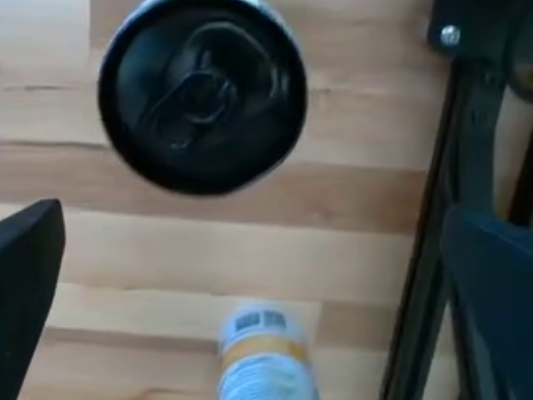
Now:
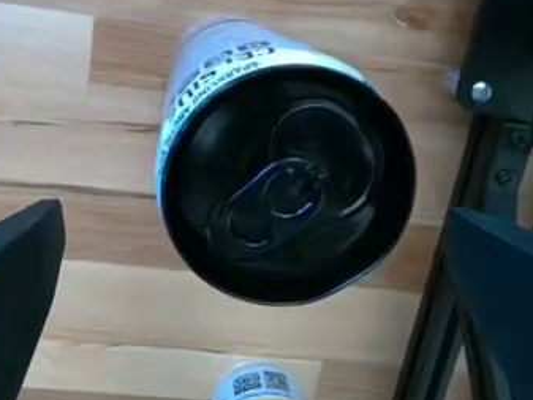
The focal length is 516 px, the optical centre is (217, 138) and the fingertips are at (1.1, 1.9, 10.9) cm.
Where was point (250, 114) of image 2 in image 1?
[166, 39]
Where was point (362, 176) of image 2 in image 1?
[262, 83]
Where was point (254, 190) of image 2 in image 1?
[172, 101]
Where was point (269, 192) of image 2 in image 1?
[185, 102]
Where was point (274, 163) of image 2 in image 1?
[185, 77]
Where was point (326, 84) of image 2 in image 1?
[225, 8]
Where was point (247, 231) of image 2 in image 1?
[171, 135]
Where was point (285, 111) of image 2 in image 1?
[191, 33]
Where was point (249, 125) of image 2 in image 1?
[165, 49]
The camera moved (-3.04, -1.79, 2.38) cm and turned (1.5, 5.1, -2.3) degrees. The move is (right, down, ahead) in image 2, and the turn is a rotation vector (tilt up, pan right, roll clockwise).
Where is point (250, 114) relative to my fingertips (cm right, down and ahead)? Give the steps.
Match in image 1: (166, 39)
Lens distortion: small
With the camera's turn undone = (166, 39) rotated by (-1.5, -5.1, 2.3) degrees = (123, 49)
Parallax in x = 123 − 250 = -127 px
Pixels from centre = 123 − 217 = -94 px
Depth = (focal length × move right − pixels from centre × move ahead) ÷ parallax = (516 × (-3.04) − (-94) × 2.38) ÷ (-127) = (-1568.64 − (-223.72)) ÷ (-127) = -1344.92 ÷ (-127) = 10.6 cm
Right of the camera = (x − centre x) × depth ÷ focal length = (250 − 217) × 10.6 ÷ 516 = 0.7 cm
Down from the camera = (y − centre y) × depth ÷ focal length = (114 − 138) × 10.6 ÷ 516 = -0.5 cm
Offset = (right, down, depth) − fingertips = (0.7, -0.5, 10.6) − (1.1, 1.9, 10.9) = (-0.4, -2.4, -0.3) cm
Would closing now pinch that exact spot? no
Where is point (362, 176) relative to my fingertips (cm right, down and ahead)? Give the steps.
Match in image 1: (262, 83)
Lens distortion: small
With the camera's turn undone = (262, 83) rotated by (-1.5, -5.1, 2.3) degrees = (218, 98)
Parallax in x = 218 − 362 = -144 px
Pixels from centre = 218 − 217 = 1 px
Depth = (focal length × move right − pixels from centre × move ahead) ÷ parallax = (516 × (-3.04) − 1 × 2.38) ÷ (-144) = (-1568.64 − 2.38) ÷ (-144) = -1571.02 ÷ (-144) = 10.9 cm
Right of the camera = (x − centre x) × depth ÷ focal length = (362 − 217) × 10.9 ÷ 516 = 3.1 cm
Down from the camera = (y − centre y) × depth ÷ focal length = (176 − 138) × 10.9 ÷ 516 = 0.8 cm
Offset = (right, down, depth) − fingertips = (3.1, 0.8, 10.9) − (1.1, 1.9, 10.9) = (2.0, -1.1, 0.0) cm
Would closing now pinch that exact spot? maybe
